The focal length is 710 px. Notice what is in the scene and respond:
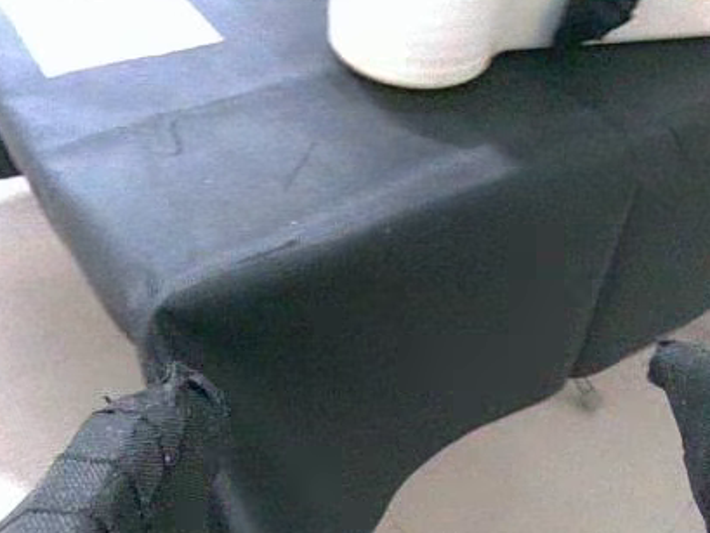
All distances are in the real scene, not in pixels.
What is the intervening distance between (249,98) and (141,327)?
107mm

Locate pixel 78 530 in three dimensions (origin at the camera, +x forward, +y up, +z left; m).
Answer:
(0.065, -0.024, 0.025)

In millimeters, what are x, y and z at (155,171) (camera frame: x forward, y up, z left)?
(222, 29, 61)

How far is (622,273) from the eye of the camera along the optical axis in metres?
0.293

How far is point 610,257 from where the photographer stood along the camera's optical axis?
0.279 metres

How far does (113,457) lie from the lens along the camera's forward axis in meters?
0.075

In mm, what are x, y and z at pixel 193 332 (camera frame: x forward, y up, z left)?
(185, -17, 42)

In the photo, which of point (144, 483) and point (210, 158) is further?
point (210, 158)

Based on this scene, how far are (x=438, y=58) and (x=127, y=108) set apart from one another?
108 millimetres

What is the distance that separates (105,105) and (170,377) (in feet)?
0.570

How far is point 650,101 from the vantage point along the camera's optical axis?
273mm

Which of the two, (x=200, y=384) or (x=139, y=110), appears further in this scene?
(x=139, y=110)

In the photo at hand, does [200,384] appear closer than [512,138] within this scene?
Yes

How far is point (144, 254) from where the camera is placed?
0.638 ft

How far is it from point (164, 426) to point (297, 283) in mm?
115

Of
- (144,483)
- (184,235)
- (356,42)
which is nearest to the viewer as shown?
(144,483)

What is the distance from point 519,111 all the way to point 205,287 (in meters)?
0.139

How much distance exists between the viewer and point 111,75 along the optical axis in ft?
0.853

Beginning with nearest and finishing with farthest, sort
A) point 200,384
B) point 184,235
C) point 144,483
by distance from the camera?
1. point 144,483
2. point 200,384
3. point 184,235

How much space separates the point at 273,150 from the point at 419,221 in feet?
0.179

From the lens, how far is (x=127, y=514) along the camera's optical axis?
0.072m

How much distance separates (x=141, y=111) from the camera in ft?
0.804

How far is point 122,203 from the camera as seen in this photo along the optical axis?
21.0 cm
